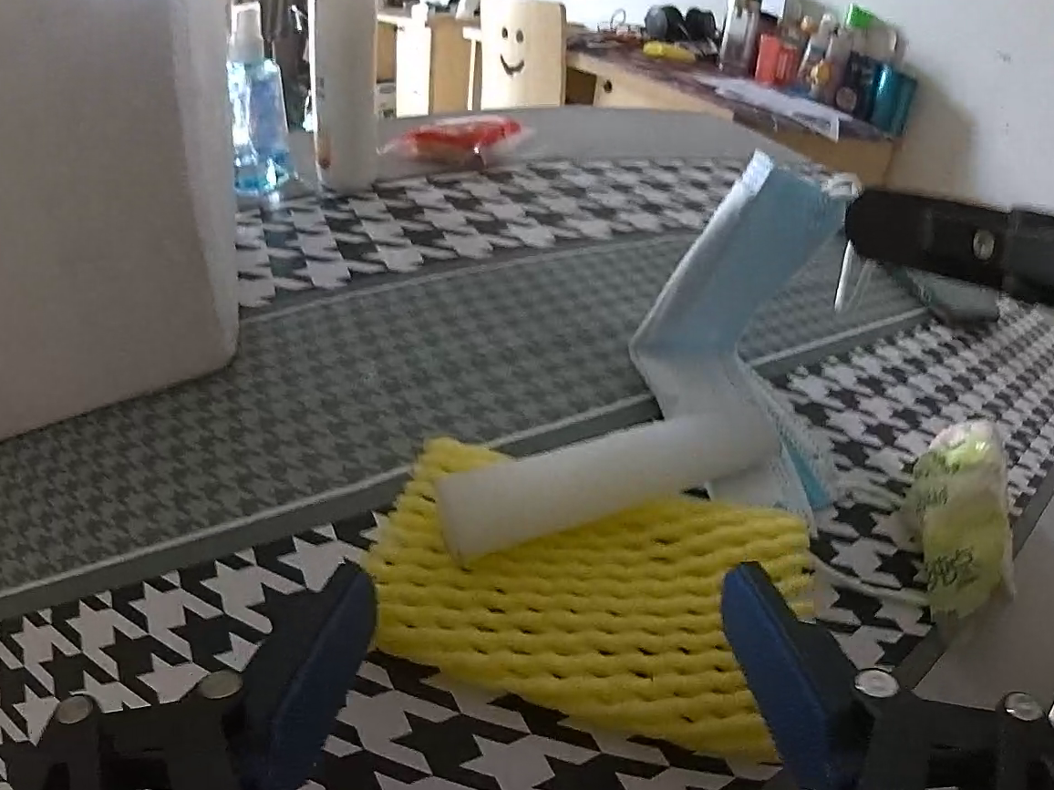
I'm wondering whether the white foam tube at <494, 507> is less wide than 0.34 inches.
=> no
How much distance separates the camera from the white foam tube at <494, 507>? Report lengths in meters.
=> about 0.132 meters
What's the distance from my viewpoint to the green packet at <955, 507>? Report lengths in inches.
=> about 5.6 inches
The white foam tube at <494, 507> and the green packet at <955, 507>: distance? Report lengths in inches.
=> about 5.6 inches
